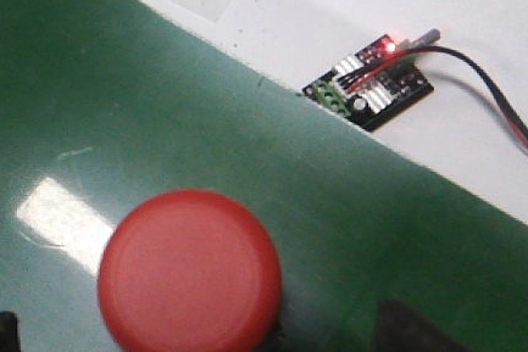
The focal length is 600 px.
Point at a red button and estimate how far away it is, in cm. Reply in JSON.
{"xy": [189, 271], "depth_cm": 12.3}
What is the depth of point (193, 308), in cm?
12.1
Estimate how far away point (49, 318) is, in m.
0.20
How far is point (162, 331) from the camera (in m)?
0.12
